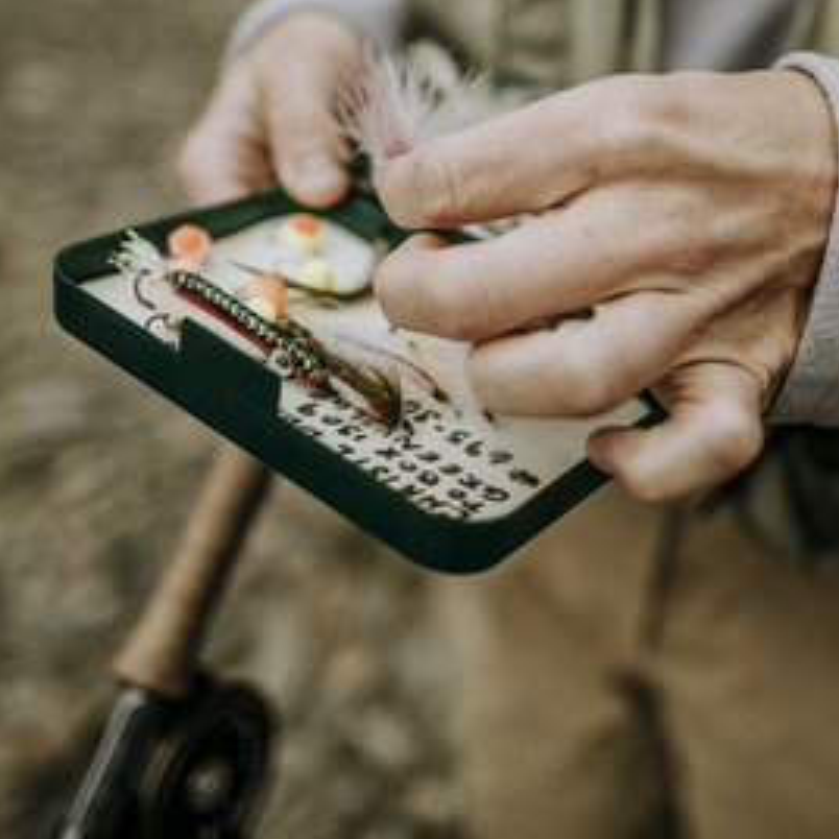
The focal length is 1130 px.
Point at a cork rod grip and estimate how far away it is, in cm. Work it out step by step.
Position in the image: (192, 577)
Edges: (145, 687), (248, 455)
Span in the image = √((248 − 145)² + (687 − 455)²) = 254 px
Real span ≈ 7.1 cm
Depth = focal length × real span / span in the image = 1130 × 7.1 / 254 = 31.6 cm
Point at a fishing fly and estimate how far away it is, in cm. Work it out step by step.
Position in the image: (277, 336)
Edges: (114, 252), (439, 396)
Span in the image = √((439 − 114)² + (396 − 252)²) = 355 px
Real span ≈ 8.2 cm
Depth = focal length × real span / span in the image = 1130 × 8.2 / 355 = 26.1 cm
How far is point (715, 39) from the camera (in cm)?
37.3
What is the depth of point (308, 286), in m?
0.293
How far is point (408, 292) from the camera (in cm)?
23.2
